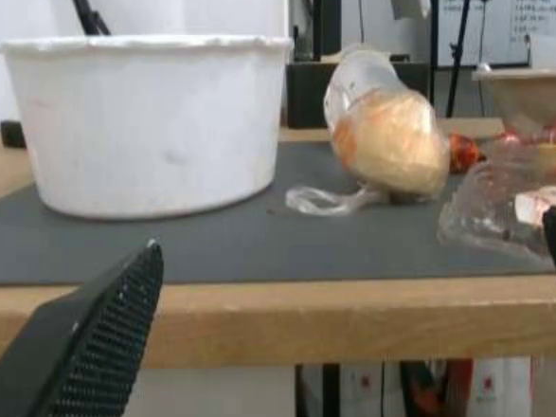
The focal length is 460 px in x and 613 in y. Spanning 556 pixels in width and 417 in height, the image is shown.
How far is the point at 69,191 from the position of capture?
1.002 feet

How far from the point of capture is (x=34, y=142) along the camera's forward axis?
31.1 centimetres

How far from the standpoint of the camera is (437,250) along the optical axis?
244 millimetres

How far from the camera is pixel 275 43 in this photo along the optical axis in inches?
12.63

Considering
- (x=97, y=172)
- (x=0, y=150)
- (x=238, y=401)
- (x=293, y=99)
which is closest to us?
(x=97, y=172)

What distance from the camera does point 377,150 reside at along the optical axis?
0.31 meters

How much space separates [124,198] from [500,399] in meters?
1.16

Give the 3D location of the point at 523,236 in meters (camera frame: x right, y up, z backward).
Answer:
(0.129, -0.011, -0.233)

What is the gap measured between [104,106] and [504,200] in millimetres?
237

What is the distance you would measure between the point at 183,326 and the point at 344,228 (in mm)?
118

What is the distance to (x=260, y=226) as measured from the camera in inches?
11.48

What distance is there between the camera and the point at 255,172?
1.121ft

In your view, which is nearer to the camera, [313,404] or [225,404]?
[225,404]

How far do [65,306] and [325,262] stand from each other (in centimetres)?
16.0

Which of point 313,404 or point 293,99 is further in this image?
point 313,404

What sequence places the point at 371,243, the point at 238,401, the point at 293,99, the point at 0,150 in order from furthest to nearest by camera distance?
the point at 238,401
the point at 293,99
the point at 0,150
the point at 371,243

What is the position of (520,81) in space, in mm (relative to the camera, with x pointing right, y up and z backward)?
(260, 101, -473)

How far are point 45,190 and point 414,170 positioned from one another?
248 mm

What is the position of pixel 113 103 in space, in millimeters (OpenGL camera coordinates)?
(-96, 46, -279)

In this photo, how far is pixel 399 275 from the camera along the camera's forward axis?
0.22 meters

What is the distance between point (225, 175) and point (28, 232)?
123 millimetres

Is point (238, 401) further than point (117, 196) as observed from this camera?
Yes

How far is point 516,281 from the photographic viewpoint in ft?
0.69
